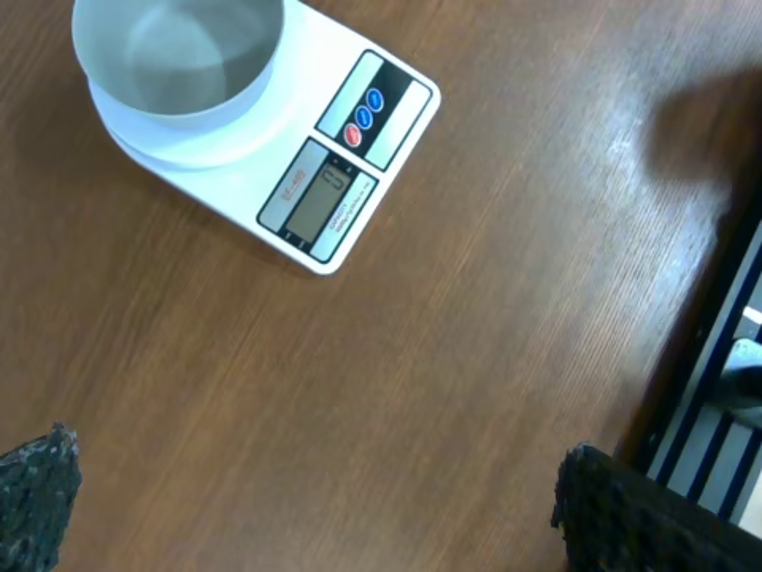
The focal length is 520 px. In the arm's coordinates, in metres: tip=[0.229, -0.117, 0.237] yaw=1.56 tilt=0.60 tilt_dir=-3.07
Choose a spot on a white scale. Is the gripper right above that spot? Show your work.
White scale: at (291, 169)
Where the gripper would land: (344, 393)
Gap right in the image ≈ -0.036 m
Gap up in the image ≈ 0.146 m
Image right, in the arm's axes = (cos(yaw), sin(yaw)) = (cos(1.56), sin(1.56)) = (0.011, 1.000)
Image up, in the arm's axes = (-sin(yaw), cos(yaw)) = (-1.000, 0.011)
Move = gap right * image right + gap up * image up = -0.036 * (0.011, 1.000) + 0.146 * (-1.000, 0.011) = (-0.146, -0.034) m
Goal = tip + move = (0.229, -0.117) + (-0.146, -0.034) = (0.083, -0.151) m
Distance to move = sqrt((-0.146)^2 + (-0.034)^2) = 0.150 m
Lined up (within 0.02 m)? 0.150 >= 0.02, so no
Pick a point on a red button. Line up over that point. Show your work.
Red button: at (351, 132)
Where the gripper would land: (344, 393)
Gap right in the image ≈ 0.003 m
Gap up in the image ≈ 0.172 m
Image right, in the arm's axes = (cos(yaw), sin(yaw)) = (cos(1.56), sin(1.56)) = (0.011, 1.000)
Image up, in the arm's axes = (-sin(yaw), cos(yaw)) = (-1.000, 0.011)
Move = gap right * image right + gap up * image up = 0.003 * (0.011, 1.000) + 0.172 * (-1.000, 0.011) = (-0.172, 0.005) m
Goal = tip + move = (0.229, -0.117) + (-0.172, 0.005) = (0.057, -0.112) m
Distance to move = sqrt((-0.172)^2 + 0.005^2) = 0.172 m
Lined up before moving (within 0.02 m)? 0.172 >= 0.02, so no
